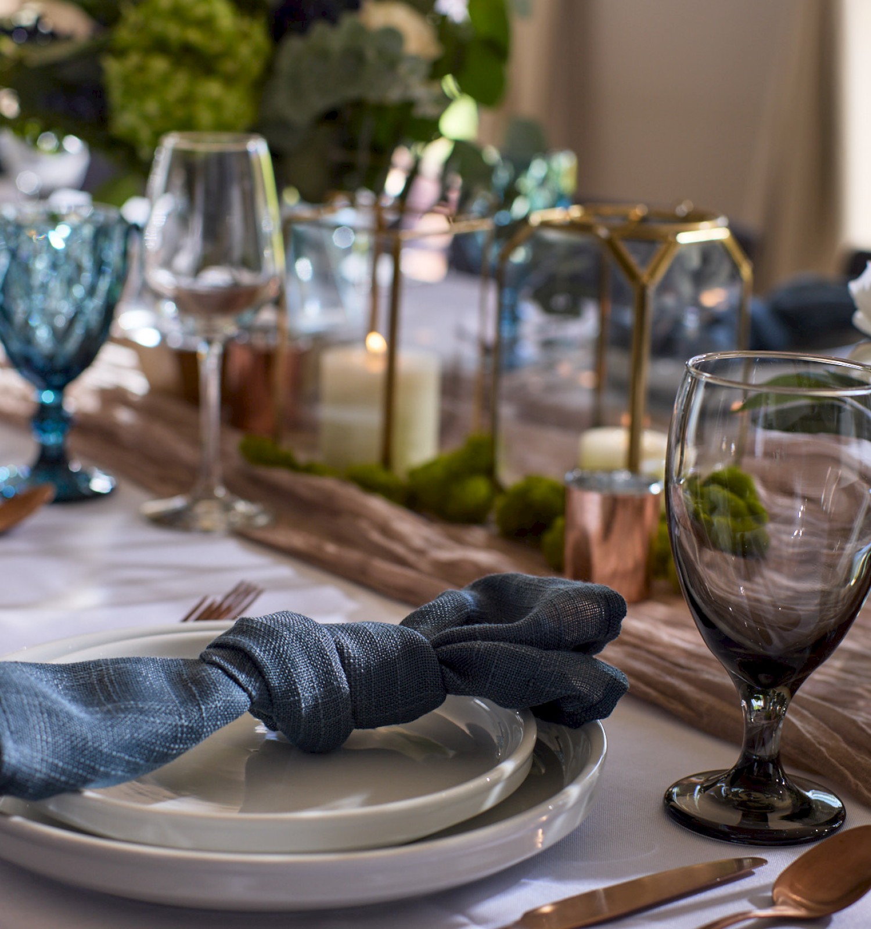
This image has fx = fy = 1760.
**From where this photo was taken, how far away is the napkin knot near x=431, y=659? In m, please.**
0.687

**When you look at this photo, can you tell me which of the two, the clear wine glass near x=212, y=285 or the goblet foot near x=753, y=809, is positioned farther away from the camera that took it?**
clear wine glass

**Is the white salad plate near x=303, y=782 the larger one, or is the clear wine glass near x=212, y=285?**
clear wine glass

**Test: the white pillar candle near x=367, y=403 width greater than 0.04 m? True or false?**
true

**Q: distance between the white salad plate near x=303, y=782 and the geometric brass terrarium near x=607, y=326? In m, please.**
0.512

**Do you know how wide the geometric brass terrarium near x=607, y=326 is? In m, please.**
0.139

